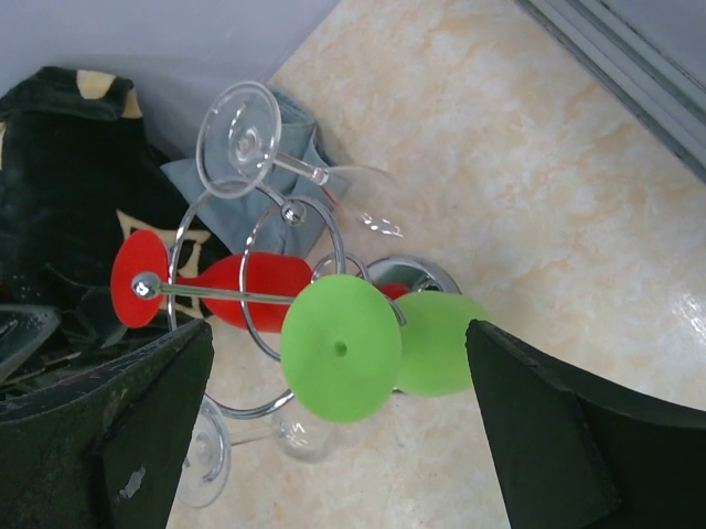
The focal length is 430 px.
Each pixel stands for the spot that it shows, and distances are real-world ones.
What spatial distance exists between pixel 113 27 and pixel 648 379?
659 millimetres

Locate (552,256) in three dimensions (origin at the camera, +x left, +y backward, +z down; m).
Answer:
(-0.184, -0.398, -0.011)

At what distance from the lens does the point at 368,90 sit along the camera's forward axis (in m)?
0.535

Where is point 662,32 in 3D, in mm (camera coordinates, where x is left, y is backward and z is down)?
(-268, -371, -205)

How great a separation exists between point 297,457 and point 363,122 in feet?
1.262

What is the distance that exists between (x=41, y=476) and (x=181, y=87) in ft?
2.088

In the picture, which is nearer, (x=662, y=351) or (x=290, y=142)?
(x=662, y=351)

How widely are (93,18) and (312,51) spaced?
263mm

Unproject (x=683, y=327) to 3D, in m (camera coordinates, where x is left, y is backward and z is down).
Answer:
(-0.263, -0.339, 0.047)

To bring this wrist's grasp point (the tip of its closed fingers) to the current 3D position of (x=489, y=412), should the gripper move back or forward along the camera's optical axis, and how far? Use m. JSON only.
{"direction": "back", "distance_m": 0.021}

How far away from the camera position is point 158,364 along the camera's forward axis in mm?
105

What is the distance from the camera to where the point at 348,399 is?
0.216m

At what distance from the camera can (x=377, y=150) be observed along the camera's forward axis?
51.6cm

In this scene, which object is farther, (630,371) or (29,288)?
(29,288)

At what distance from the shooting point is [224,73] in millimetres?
607

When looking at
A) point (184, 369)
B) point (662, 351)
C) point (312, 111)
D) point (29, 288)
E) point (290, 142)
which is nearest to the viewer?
point (184, 369)

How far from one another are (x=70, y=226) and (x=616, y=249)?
56.8 cm

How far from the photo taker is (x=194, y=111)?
64.0 centimetres

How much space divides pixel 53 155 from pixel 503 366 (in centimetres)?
55.7

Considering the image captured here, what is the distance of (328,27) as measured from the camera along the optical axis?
585mm

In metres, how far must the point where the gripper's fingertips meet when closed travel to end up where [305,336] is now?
0.090

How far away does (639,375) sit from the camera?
1.150 ft

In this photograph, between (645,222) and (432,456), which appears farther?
(432,456)

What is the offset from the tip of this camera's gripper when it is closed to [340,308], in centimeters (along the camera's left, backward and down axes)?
(0.3, -7.6, 0.1)

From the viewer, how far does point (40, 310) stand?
1.015 ft

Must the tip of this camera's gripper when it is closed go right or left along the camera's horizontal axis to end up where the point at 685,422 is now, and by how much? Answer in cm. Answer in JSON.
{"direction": "right", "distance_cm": 5.3}

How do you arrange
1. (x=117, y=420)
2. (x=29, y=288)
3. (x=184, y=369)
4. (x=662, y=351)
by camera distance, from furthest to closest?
1. (x=29, y=288)
2. (x=662, y=351)
3. (x=184, y=369)
4. (x=117, y=420)
